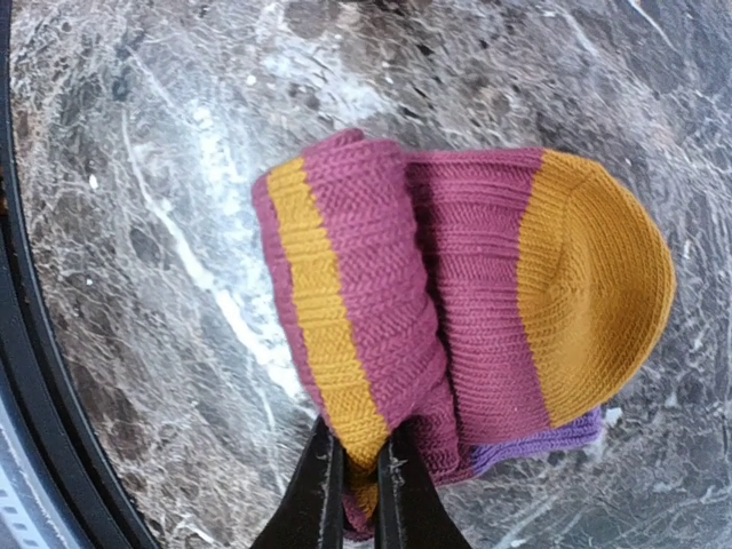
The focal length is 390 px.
(1) the surface at x=228, y=522 further than 30 centimeters from cam
Yes or no?
Solution: No
(2) which one closer to camera, the surface at x=389, y=399 or the surface at x=543, y=111?
Solution: The surface at x=389, y=399
(3) Judge whether the surface at x=68, y=253 lies more than 5 centimeters away from the camera. Yes or no?
Solution: Yes
(4) Tell which is farther away: the surface at x=167, y=278 or the surface at x=384, y=151.
Solution: The surface at x=167, y=278
